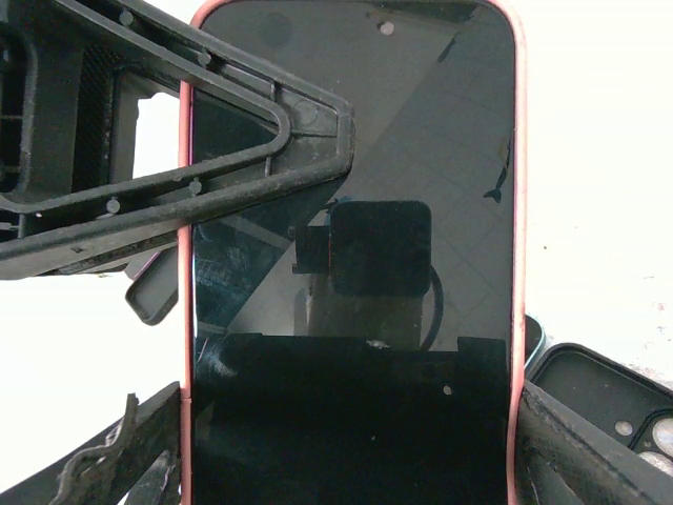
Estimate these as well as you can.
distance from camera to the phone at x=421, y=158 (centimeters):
8.6
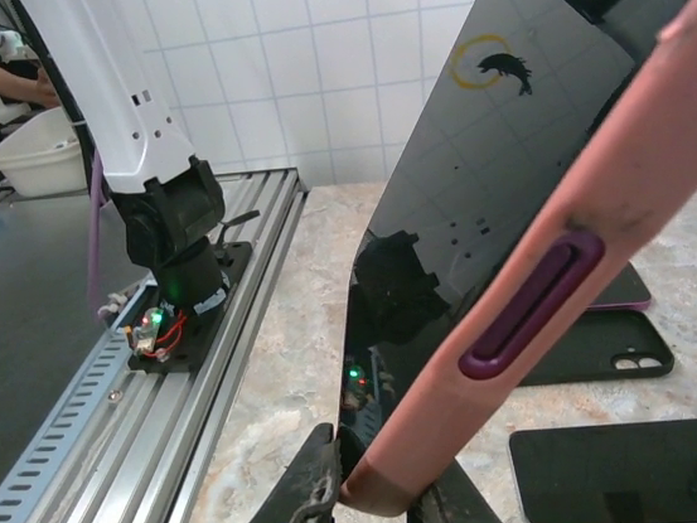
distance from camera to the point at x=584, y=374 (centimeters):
36.7
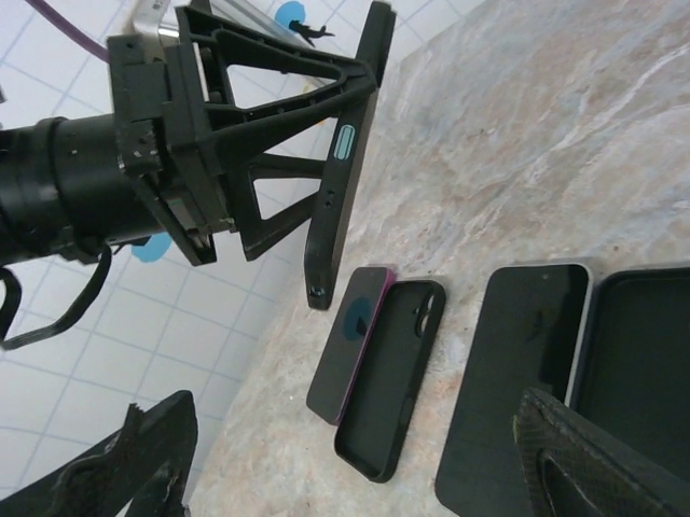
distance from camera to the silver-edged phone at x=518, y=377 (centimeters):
22.9
